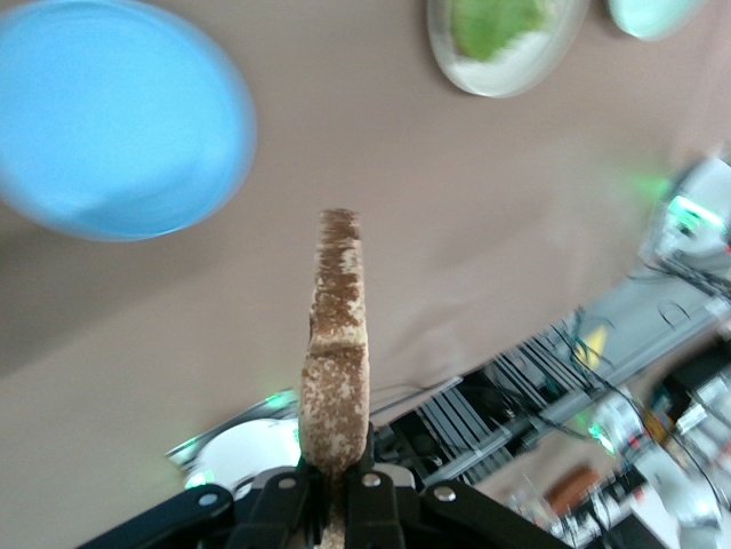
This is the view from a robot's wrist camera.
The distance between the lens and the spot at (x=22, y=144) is 0.35 m.
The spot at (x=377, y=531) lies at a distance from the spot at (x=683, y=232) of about 1.11 m.
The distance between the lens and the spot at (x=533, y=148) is 0.65 m.
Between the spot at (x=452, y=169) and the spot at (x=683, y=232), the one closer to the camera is the spot at (x=452, y=169).
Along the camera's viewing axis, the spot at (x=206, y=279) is 0.51 m out.
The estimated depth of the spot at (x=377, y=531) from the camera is 0.09 m.
